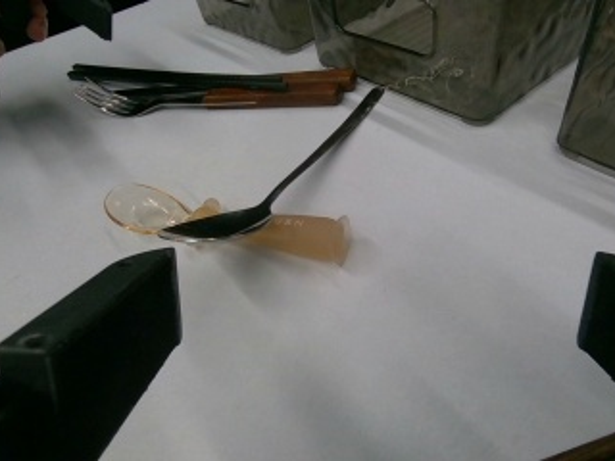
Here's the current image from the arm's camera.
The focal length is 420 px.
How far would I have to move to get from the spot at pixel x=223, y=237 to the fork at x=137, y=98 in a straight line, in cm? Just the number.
21.6
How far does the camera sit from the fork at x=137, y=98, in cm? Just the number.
32.6
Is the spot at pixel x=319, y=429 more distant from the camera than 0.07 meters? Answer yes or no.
Yes.
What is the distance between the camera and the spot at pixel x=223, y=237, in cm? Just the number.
16.2
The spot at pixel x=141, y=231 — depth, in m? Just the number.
0.219
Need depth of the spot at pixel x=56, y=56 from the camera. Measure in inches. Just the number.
17.7
